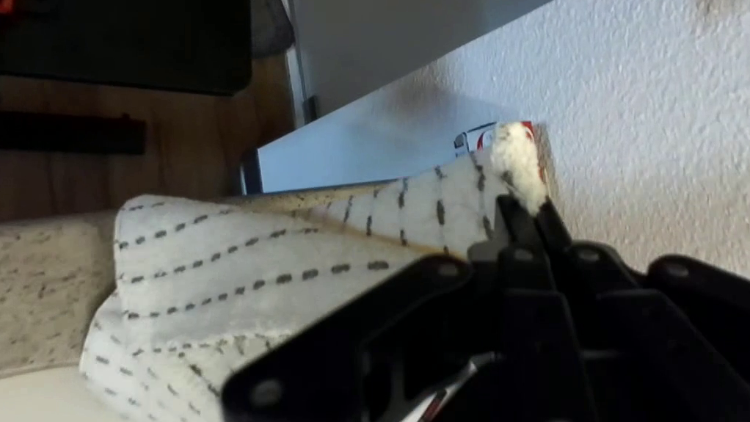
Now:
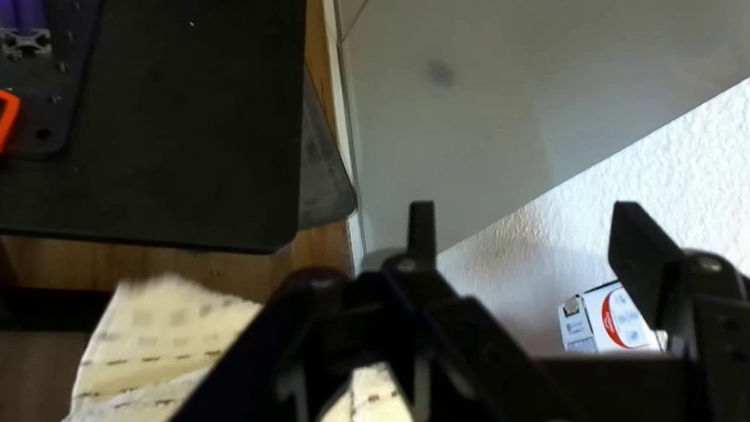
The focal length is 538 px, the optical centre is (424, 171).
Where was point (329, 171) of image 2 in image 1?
[265, 4]
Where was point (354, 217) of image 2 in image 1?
[292, 51]
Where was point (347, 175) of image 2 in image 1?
[284, 7]
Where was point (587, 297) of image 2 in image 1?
[469, 134]
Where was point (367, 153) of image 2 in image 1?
out of view
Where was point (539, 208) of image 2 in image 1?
[448, 62]
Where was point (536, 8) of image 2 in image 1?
out of view
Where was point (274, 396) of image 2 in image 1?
on the gripper
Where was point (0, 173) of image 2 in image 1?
[12, 28]
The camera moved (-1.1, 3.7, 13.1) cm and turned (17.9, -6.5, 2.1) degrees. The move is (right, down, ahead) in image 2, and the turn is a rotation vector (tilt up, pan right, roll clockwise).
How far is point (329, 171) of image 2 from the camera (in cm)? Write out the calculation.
Same point in image 1: (265, 4)
Lens distortion: small
Without the rotation = (265, 4) rotated by (-17.9, 6.5, -2.1) degrees = (333, 184)
Shift in y = 184 - 171 = 13 px
Pixels from centre = 184 - 171 = 13 px
Depth = (focal length · move down - pixels from centre · move ahead) / shift = (538 · 3.7 - 13 · 13.1) / 13 = (1990.6 - 170.3) / 13 = 1820.3 / 13 = 140.0 cm
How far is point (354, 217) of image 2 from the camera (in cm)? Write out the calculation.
Same point in image 1: (292, 51)
Lens distortion: small
Without the rotation = (292, 51) rotated by (-17.9, 6.5, -2.1) degrees = (356, 226)
Shift in y = 226 - 217 = 9 px, too small to triangulate
Depth by eye ≈ 142.2 cm
